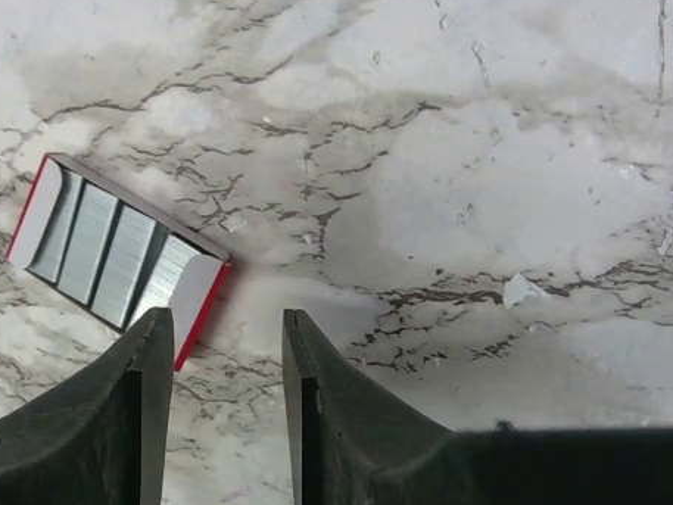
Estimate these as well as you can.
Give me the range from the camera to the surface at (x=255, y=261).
18.4 cm.

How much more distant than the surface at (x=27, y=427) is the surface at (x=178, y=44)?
10.6 cm.

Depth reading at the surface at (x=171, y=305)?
18.1 cm.

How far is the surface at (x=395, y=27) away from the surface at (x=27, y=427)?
13.2 cm.

